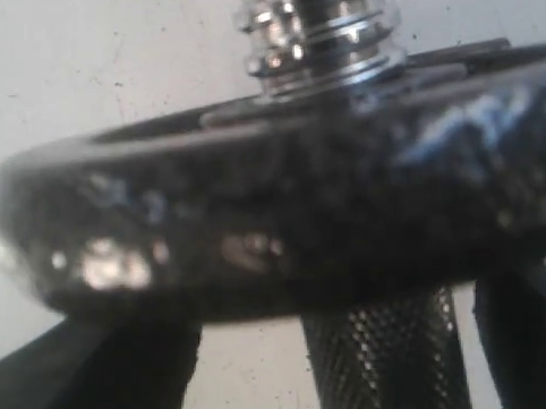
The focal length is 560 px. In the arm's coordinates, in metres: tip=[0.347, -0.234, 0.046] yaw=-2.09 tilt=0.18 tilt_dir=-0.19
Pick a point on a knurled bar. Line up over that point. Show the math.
Knurled bar: at (387, 359)
Going straight down, the gripper lands at: (337, 273)
Gap right in the image: about 0.009 m
Gap up in the image: about 0.002 m
Image right, in the arm's axes = (cos(yaw), sin(yaw)) = (cos(-2.09), sin(-2.09)) = (-0.496, -0.868)
Image up, in the arm's axes = (-sin(yaw), cos(yaw)) = (0.868, -0.496)
Move = gap right * image right + gap up * image up = 0.009 * (-0.496, -0.868) + 0.002 * (0.868, -0.496) = (-0.003, -0.009) m
Goal = tip + move = (0.347, -0.234) + (-0.003, -0.009) = (0.344, -0.243) m
Distance to move = sqrt((-0.003)^2 + (-0.009)^2) = 0.009 m
Already lined up (within 0.02 m)? 0.009 < 0.02, so yes
